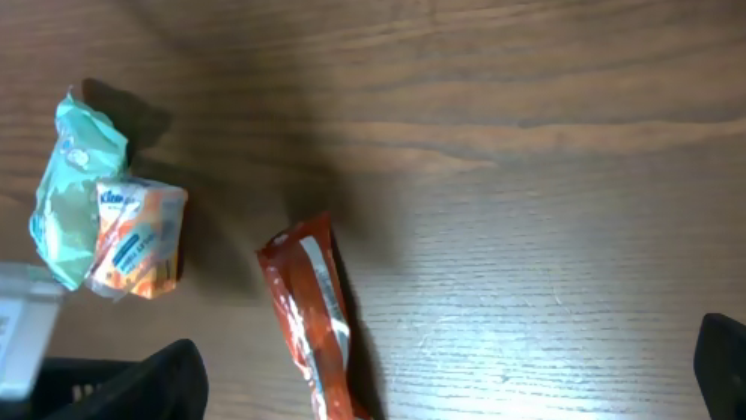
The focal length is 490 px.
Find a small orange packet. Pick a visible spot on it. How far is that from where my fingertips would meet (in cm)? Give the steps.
Where the fingertips would meet: at (433, 370), depth ≈ 9.5 cm
Small orange packet: at (137, 237), depth ≈ 31.1 cm
Forward = object depth - fingertip depth = 31.1 - 9.5 = 21.6 cm
Right of the fingertips ≈ -19.1 cm
Down from the fingertips ≈ -0.5 cm
Distance = √(forward² + right² + down²) = √(21.6² + (-19.1)² + (-0.5)²) = 28.8 cm
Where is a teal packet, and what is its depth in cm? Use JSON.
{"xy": [87, 179], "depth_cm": 31.2}
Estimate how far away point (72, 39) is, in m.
0.35
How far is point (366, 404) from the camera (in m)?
0.32
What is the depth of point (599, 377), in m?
0.28
